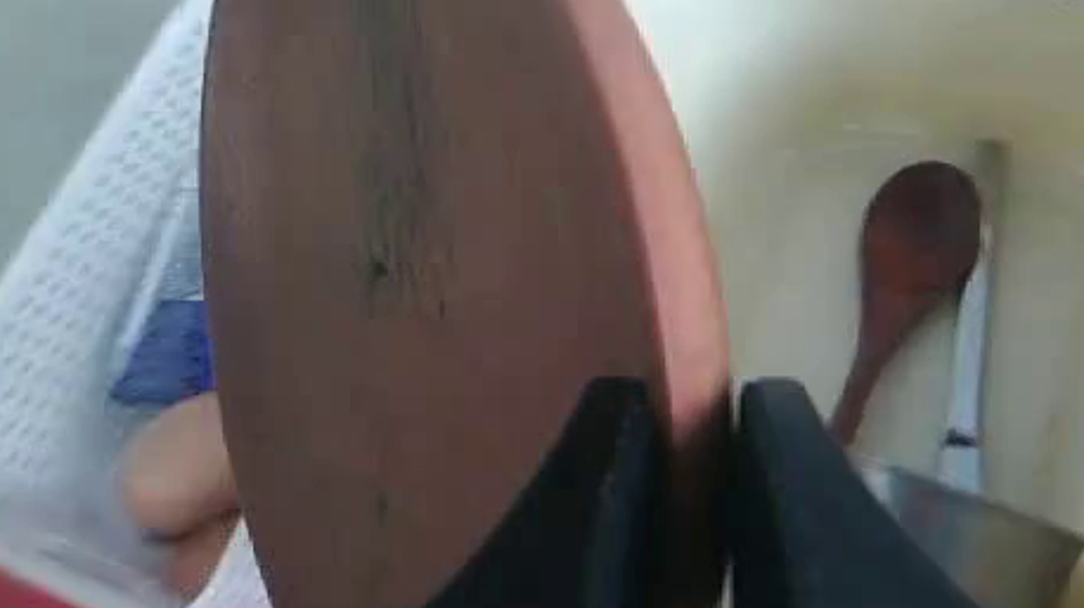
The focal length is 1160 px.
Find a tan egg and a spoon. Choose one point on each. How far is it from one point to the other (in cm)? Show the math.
Tan egg: pixel (173, 476), depth ≈ 39.1 cm
Spoon: pixel (919, 244), depth ≈ 40.6 cm
Offset in the image plane ≈ 26.3 cm
Depth offset = 40.6 − 39.1 = 1.5 cm
Distance = √(offset in the image plane² + depth offset²) = √(26.3² + 1.5²) = 26.3 cm
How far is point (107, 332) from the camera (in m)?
0.461
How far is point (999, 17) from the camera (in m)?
0.371
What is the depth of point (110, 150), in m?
0.453
